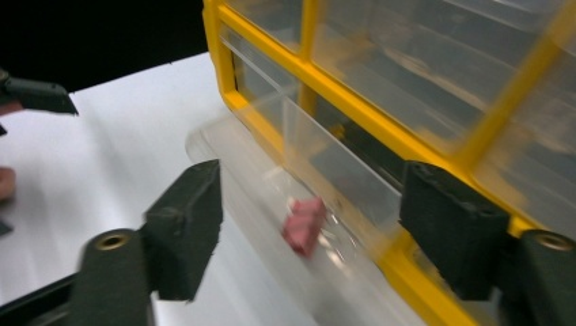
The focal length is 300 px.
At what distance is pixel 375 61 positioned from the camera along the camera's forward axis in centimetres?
16.0

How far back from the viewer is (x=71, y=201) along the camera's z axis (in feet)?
0.875

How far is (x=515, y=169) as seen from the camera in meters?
0.123

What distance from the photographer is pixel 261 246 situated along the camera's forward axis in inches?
5.51

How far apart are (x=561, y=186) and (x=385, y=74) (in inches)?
3.55

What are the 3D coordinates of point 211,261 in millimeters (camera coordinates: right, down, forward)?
(-61, 79, 235)

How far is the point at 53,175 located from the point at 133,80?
16.2 centimetres

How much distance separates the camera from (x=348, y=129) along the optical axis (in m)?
0.203

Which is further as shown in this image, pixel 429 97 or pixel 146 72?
pixel 146 72

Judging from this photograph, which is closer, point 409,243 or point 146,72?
point 409,243

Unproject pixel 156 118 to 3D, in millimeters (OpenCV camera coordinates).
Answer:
(-152, -51, 344)

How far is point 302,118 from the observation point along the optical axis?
20.6 cm

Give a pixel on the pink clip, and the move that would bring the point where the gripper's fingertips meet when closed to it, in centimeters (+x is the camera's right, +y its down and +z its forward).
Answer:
(303, 226), offset (0.3, 3.9, 10.0)

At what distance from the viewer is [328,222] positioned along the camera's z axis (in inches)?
9.68

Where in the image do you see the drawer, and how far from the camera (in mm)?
(325, 169), 212 mm

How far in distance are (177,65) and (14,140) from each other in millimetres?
204

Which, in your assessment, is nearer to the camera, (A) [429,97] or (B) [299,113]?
(A) [429,97]

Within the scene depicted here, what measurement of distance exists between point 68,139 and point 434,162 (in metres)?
0.354

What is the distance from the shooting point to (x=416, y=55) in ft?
0.455
